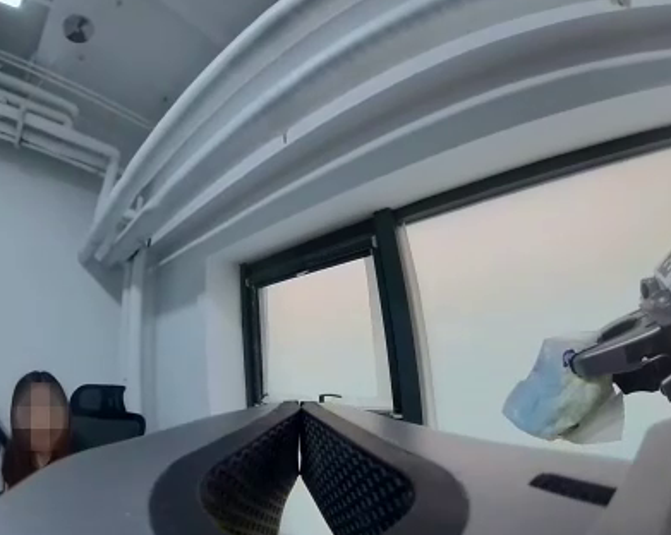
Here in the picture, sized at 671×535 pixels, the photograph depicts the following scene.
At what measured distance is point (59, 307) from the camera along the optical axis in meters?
1.24

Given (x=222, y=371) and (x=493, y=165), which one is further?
(x=222, y=371)

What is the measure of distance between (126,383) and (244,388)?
804mm

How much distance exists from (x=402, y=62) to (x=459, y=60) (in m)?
0.23

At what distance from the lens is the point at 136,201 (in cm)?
169.5

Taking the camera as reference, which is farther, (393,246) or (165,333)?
(165,333)

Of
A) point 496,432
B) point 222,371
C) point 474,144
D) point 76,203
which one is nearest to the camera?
point 474,144

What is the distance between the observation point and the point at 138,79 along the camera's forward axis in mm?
1442

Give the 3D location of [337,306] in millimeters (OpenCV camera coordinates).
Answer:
(10, 187, 1254)

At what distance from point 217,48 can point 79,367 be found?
8.432ft

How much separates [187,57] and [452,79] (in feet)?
6.07

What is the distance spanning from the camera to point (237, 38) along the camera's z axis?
54.9 centimetres

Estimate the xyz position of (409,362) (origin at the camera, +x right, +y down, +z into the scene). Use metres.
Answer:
(0.290, 0.365, 0.968)

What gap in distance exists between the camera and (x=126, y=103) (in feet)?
5.20

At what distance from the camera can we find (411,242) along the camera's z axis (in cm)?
115.7

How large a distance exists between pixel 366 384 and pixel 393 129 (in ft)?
3.47

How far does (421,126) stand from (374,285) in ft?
2.18

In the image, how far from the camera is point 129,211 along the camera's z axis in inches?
57.91

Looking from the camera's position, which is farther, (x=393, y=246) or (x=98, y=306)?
(x=98, y=306)

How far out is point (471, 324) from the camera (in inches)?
38.44

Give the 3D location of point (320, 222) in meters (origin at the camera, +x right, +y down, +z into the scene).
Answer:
(-0.067, -0.206, 1.162)

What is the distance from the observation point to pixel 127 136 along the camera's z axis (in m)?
1.77

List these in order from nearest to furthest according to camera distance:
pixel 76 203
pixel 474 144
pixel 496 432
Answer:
pixel 474 144 < pixel 496 432 < pixel 76 203
